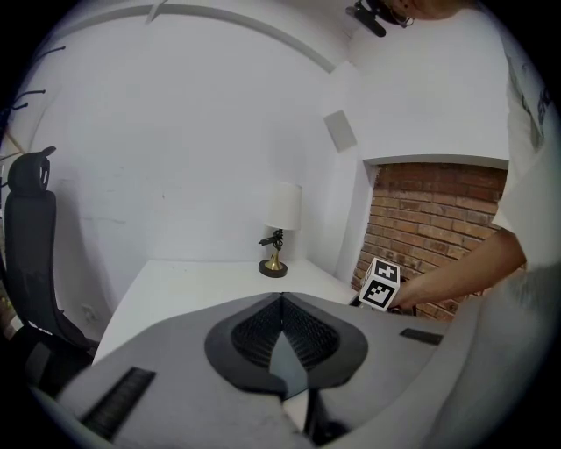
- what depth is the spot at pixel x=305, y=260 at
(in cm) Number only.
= 79.6
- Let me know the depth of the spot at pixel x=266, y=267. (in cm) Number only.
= 55.8
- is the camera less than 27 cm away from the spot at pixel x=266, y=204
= No.
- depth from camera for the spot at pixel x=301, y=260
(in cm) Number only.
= 78.6
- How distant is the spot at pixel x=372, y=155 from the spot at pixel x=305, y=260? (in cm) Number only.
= 75.3
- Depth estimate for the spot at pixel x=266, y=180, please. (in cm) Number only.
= 60.6
